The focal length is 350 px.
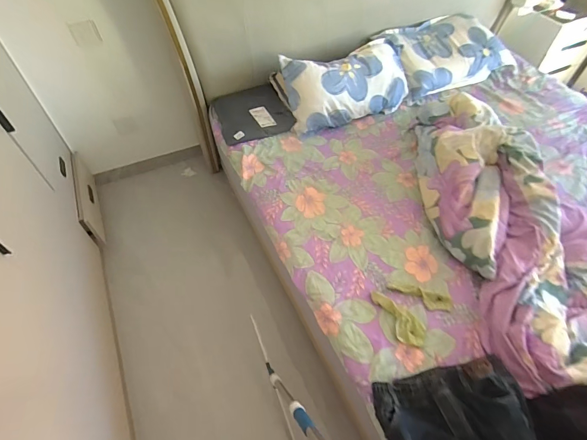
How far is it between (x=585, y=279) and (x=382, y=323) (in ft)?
2.075

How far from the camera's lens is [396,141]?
150.7 centimetres

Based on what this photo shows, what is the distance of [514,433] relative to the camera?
29.98 inches

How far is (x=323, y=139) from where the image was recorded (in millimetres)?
1496

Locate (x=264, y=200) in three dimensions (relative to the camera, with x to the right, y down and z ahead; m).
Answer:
(-0.107, -0.070, 1.270)

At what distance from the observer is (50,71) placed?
1.499m

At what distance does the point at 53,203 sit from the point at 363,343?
3.829 ft

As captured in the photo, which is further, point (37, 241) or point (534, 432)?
point (37, 241)

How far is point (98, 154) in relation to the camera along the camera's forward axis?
177.6cm

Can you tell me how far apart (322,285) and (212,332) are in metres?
0.657

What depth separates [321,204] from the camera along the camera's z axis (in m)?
1.274

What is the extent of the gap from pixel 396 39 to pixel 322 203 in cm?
98.6

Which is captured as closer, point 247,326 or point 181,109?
point 247,326

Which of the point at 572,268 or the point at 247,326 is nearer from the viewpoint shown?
the point at 572,268

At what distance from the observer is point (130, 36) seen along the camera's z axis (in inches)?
61.75

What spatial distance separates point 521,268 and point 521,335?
8.91 inches

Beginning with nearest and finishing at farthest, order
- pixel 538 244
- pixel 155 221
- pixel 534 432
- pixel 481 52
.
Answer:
pixel 534 432 → pixel 538 244 → pixel 481 52 → pixel 155 221

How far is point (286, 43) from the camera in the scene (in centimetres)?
151.9

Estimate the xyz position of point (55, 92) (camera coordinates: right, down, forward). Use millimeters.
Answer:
(-1068, -575, 1556)

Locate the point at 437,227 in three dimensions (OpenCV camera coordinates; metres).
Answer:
(0.485, 0.025, 1.167)

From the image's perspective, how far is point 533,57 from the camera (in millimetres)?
2151

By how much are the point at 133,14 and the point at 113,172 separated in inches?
30.37

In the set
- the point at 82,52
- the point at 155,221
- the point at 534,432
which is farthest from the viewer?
the point at 155,221
